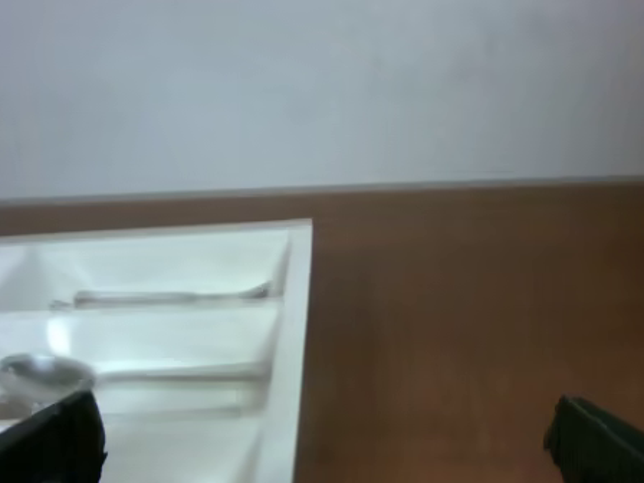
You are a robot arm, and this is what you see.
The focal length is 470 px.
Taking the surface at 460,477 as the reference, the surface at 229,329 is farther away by 8.5 cm.
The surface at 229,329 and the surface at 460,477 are 18.2 cm apart.
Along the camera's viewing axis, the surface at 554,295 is 39.4 cm out.
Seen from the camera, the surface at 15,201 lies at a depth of 65.9 cm.
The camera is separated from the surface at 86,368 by 34.8 cm.
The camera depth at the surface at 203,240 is 42.9 cm.
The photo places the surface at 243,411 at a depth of 30.5 cm.
